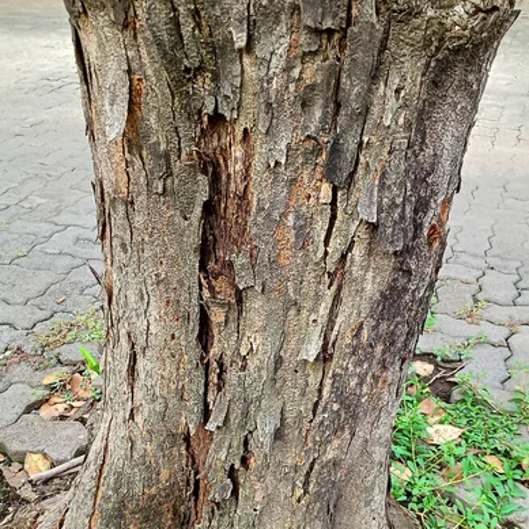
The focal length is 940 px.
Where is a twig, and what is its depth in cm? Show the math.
Pixel: (57, 471)
Edge pixels: (29, 482), (84, 458)
Apparent size = √((84 - 29)² + (482 - 458)²) = 60 px
Real size ≈ 8.6 cm
Depth = focal length × real size / apparent size = 940 × 8.6 / 60 = 134.7 cm
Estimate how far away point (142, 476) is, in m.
1.058
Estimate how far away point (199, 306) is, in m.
0.930
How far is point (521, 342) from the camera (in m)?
1.736
